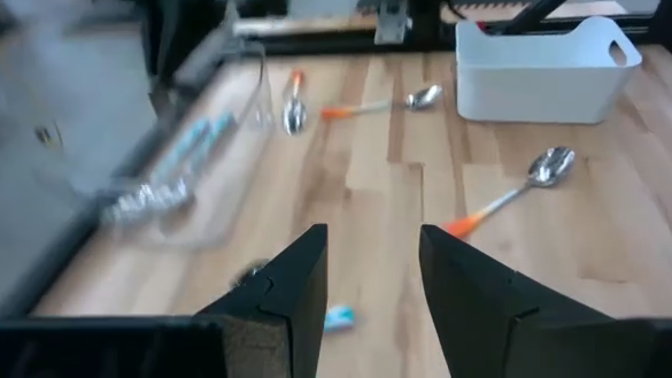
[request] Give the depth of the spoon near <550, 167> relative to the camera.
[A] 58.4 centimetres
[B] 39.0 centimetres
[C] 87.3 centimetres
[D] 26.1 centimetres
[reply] B
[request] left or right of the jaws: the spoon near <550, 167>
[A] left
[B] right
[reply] B
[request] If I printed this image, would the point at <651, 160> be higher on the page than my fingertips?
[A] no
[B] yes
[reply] B
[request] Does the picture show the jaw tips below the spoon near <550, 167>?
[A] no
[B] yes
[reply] B
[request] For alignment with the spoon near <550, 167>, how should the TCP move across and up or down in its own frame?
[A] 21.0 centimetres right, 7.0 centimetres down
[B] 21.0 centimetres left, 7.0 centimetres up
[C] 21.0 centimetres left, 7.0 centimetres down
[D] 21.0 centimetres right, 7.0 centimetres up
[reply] A
